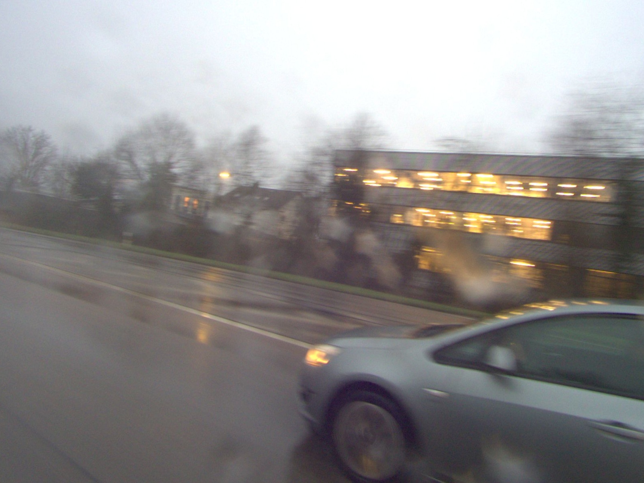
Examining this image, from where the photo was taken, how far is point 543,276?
20.6 metres

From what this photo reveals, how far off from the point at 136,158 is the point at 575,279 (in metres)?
31.7

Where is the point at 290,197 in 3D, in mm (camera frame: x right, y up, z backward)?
(-2026, 2788, -26241)

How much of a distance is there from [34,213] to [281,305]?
4013 cm

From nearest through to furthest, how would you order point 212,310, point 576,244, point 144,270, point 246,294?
point 212,310 → point 246,294 → point 144,270 → point 576,244

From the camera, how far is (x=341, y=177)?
21735 mm

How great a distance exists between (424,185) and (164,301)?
55.9 ft

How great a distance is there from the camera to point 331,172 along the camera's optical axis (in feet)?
71.1

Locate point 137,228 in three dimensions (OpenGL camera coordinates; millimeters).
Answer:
(-14827, 976, -32699)

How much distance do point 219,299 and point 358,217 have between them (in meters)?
13.3

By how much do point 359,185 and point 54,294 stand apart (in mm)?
16655

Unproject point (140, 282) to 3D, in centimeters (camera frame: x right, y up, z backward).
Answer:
(-486, -107, -1085)

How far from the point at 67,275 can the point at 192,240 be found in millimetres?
19238

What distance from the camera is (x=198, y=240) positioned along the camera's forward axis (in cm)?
2847

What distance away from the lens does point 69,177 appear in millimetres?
44114

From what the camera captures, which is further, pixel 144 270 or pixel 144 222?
pixel 144 222

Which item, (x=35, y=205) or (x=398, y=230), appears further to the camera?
(x=35, y=205)

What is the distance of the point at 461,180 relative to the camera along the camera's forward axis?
842 inches

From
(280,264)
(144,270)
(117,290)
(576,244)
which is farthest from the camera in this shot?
(280,264)

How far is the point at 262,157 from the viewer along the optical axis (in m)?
27.0

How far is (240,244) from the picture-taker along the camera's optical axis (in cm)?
3226

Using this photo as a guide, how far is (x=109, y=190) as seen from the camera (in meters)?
36.0

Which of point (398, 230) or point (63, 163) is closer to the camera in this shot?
point (398, 230)
